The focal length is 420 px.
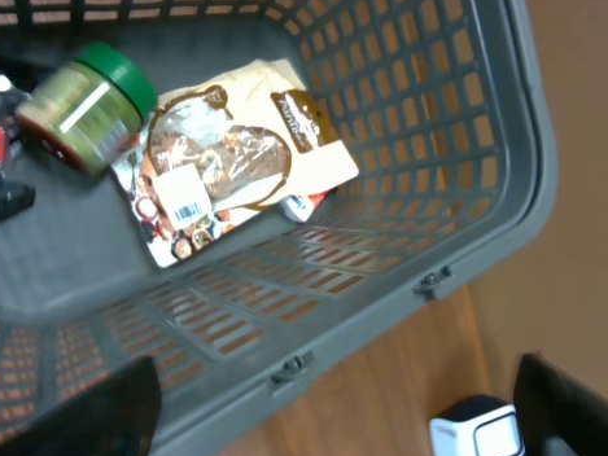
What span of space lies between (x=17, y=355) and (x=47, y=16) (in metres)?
0.26

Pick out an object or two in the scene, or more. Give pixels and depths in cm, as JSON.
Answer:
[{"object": "snack packet", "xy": [228, 158], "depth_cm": 41.2}, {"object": "green-lidded jar", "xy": [87, 105], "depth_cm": 32.1}]

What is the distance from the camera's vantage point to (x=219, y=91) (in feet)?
1.36

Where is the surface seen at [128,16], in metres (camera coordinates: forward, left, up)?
(0.379, 0.152, 0.185)

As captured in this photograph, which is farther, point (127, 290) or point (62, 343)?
point (127, 290)

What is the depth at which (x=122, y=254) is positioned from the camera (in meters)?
0.39

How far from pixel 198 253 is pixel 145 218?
6.0 cm

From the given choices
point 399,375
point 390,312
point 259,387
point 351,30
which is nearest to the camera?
point 259,387

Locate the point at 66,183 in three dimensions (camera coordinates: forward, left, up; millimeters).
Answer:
(369, 198, 37)

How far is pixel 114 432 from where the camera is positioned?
81 mm

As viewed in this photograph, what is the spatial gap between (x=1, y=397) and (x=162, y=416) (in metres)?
0.12

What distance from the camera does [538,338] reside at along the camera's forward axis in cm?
60.8

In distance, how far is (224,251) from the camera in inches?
16.81

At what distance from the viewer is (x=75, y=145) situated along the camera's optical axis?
0.32 meters

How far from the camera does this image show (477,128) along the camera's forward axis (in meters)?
0.34

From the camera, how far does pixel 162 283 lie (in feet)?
1.30

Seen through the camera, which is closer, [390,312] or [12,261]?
[390,312]

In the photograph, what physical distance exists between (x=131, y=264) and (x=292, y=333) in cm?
21.5
